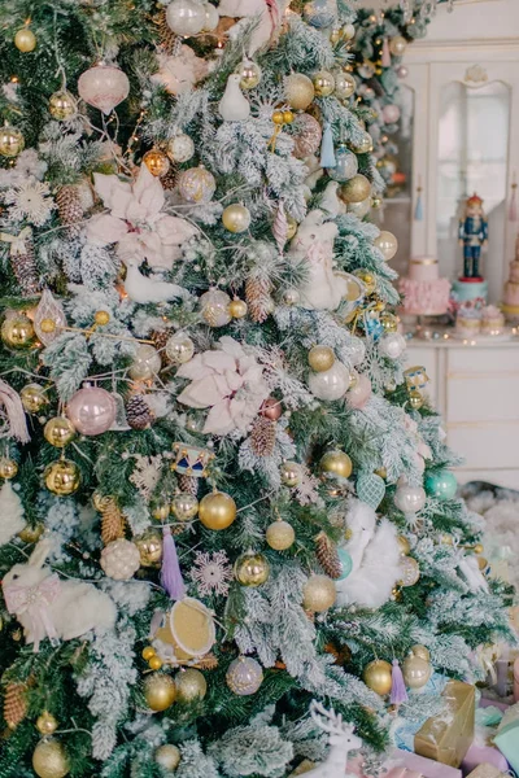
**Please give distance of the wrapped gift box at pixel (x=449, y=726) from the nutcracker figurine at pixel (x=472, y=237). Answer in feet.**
Roughly 6.6 feet

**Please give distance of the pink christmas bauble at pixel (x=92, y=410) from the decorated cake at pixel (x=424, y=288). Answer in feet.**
Roughly 6.5 feet

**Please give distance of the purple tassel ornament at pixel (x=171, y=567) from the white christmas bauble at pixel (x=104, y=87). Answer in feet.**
Roughly 2.7 feet

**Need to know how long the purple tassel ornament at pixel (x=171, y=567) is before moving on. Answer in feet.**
Roughly 0.4 feet

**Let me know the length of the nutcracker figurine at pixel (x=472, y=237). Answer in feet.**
Roughly 0.9 feet

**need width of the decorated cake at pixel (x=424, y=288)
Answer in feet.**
Roughly 0.5 feet

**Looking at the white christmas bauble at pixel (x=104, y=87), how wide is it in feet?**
Roughly 0.3 feet

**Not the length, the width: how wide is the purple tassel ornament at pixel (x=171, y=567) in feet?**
Roughly 0.1 feet

